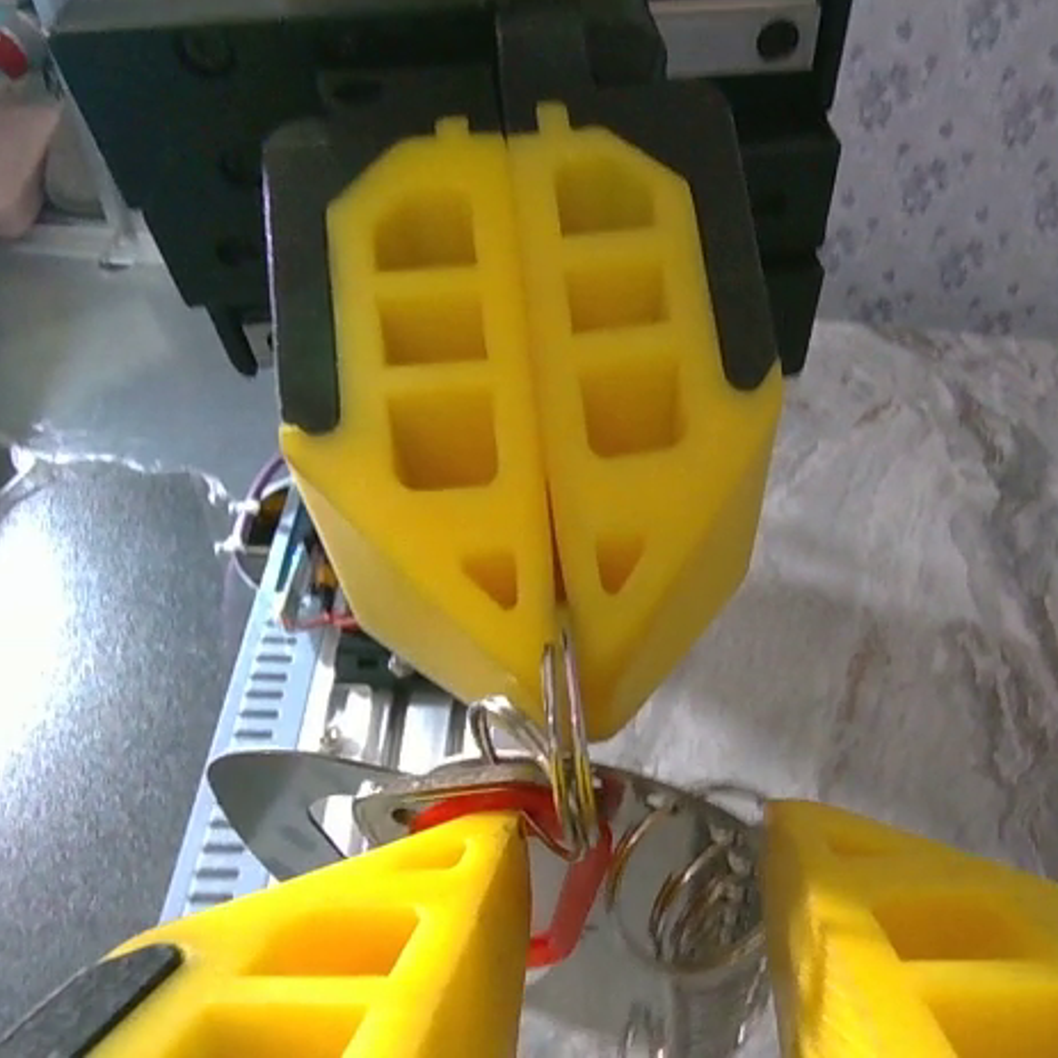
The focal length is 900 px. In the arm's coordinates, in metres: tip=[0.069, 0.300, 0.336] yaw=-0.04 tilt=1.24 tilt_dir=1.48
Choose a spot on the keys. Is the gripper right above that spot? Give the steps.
Keys: pixel (435, 798)
Going straight down, the gripper lands at: (641, 867)
Offset right in the image ≈ -0.023 m
Offset up in the image ≈ 0.005 m
Image right, in the arm's axes = (cos(yaw), sin(yaw)) = (cos(-0.04), sin(-0.04)) = (0.999, -0.040)
Image up, in the arm's axes = (-sin(yaw), cos(yaw)) = (0.040, 0.999)
Move = offset right × image right + offset up × image up = -0.023 × (0.999, -0.040) + 0.005 × (0.040, 0.999) = (-0.023, 0.006) m
Goal = tip + move = (0.069, 0.300) + (-0.023, 0.006) = (0.046, 0.306) m
Distance to move = √((-0.023)² + 0.006²) = 0.024 m
Lined up (within 0.02 m)? 0.024 ≥ 0.02, so no
